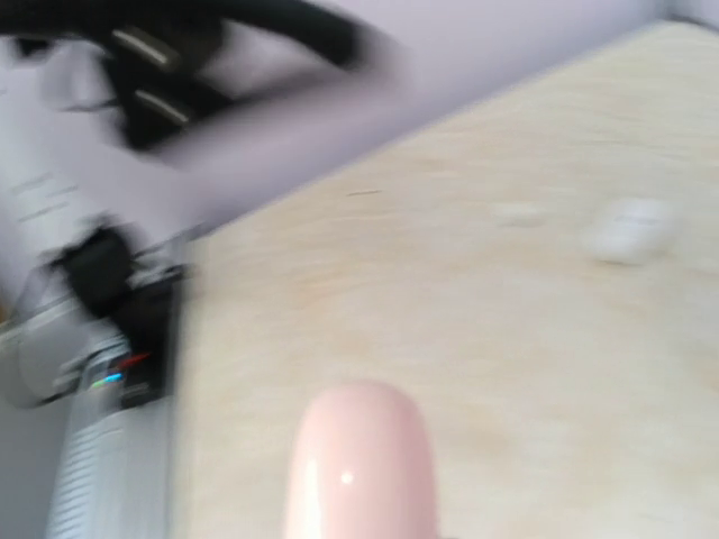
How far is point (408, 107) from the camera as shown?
2.493 ft

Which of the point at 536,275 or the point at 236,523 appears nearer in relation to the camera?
the point at 236,523

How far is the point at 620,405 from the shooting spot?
331 millimetres

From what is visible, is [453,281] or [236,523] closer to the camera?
[236,523]

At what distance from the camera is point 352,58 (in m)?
0.15

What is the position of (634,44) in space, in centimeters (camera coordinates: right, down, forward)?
(36.4, -29.3, 67.1)

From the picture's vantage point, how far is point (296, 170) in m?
0.78

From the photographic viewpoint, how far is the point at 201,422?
0.47m

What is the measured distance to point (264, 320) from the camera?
0.55 metres

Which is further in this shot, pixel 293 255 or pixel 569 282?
pixel 293 255

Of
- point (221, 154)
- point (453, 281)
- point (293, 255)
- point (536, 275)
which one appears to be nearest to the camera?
point (536, 275)

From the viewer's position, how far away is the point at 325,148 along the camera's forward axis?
0.77 metres

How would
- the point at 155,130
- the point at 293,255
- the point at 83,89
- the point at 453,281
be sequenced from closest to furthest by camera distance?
the point at 155,130 < the point at 453,281 < the point at 293,255 < the point at 83,89

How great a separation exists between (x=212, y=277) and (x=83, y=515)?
29.9 centimetres

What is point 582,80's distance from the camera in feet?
2.14

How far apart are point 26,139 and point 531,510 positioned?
50.6cm

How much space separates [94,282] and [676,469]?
48.9cm

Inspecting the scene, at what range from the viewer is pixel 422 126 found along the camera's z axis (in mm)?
779

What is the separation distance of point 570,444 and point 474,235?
234 mm

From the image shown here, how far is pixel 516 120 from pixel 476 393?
377mm

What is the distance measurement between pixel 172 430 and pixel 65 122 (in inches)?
17.11

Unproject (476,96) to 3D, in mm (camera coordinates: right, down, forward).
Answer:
(171, -242, 769)

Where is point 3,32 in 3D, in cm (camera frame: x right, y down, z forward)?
(-14.8, -10.1, 21.0)
